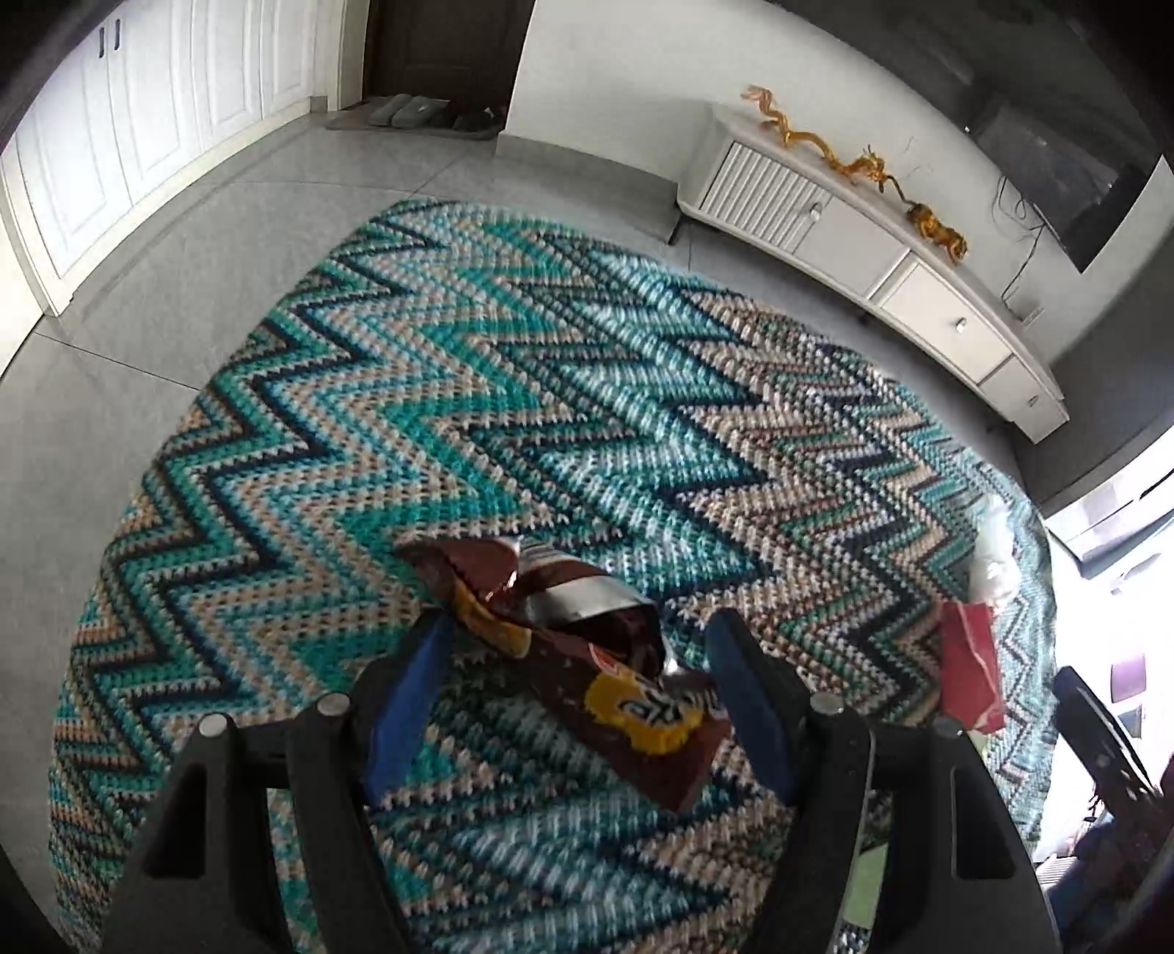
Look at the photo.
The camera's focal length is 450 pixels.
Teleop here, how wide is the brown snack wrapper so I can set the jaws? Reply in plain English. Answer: Around 3.6 cm, I'd say.
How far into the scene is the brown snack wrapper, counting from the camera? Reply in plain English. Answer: The camera is 10.5 cm from the brown snack wrapper.
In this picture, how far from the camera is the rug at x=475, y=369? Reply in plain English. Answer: About 16.6 cm from the camera.
